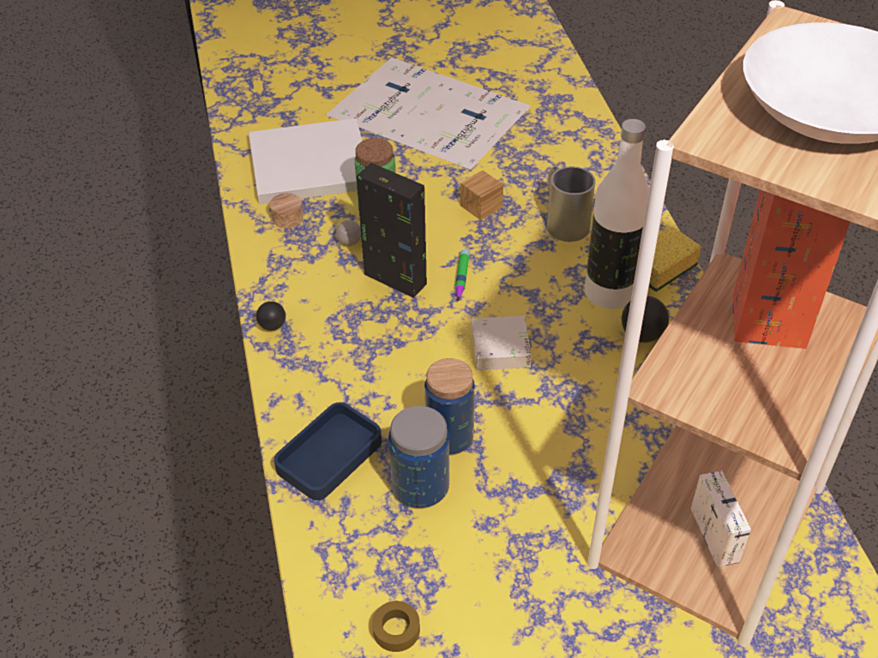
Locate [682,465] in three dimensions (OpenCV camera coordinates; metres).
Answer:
(0.312, 0.176, 1.435)

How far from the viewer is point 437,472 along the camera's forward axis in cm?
135.7

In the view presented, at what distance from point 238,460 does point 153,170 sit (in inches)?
44.72

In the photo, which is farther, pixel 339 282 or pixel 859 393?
pixel 339 282

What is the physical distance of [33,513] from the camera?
249.2 centimetres

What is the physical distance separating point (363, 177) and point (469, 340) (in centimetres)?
27.5

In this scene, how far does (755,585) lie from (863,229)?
2.057m

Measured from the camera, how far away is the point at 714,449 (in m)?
1.452

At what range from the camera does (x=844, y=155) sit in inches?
34.60

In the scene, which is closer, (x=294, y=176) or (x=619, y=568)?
(x=619, y=568)

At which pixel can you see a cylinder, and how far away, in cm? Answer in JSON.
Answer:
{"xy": [286, 210], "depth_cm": 175.2}

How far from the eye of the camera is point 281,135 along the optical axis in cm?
190.0

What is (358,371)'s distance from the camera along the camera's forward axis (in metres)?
1.563

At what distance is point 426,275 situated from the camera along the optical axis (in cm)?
166.5

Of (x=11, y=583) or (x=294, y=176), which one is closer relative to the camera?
(x=294, y=176)

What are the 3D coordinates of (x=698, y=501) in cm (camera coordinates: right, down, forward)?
(31.5, 21.0, 135.8)

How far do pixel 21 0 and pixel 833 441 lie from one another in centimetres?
354.3

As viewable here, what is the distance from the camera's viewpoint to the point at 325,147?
187.6 centimetres
